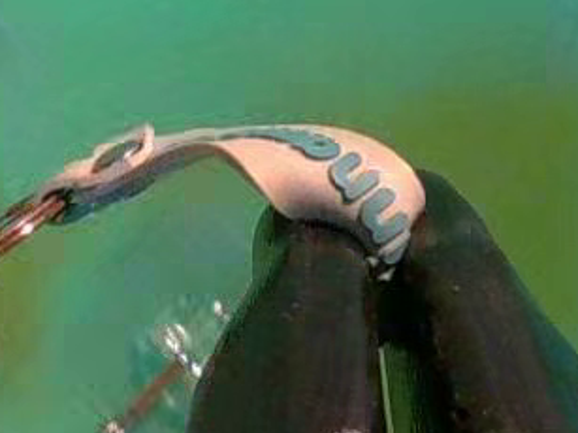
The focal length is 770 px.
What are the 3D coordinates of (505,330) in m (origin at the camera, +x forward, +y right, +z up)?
(0.067, 0.019, -0.010)

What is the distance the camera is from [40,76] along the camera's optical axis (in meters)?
0.153

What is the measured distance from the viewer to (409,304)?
0.074m

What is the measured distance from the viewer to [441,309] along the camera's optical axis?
7.0cm

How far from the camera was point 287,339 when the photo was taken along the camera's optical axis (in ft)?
0.216

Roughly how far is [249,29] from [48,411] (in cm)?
9.2

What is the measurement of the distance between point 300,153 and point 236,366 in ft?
0.091

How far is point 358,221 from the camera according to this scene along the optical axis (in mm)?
79

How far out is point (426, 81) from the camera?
4.93 inches

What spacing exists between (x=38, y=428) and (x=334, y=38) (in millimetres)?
105

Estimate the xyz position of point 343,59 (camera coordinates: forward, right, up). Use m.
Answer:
(0.128, 0.009, 0.027)

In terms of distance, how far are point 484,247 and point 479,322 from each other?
0.011 m

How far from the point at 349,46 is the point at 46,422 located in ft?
0.339

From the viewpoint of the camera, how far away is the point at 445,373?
0.066 metres

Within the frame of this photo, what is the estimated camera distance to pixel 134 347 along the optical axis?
15.3 cm

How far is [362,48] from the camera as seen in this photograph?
12.6 centimetres

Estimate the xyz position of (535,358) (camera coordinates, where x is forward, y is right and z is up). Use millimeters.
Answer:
(65, 21, -12)
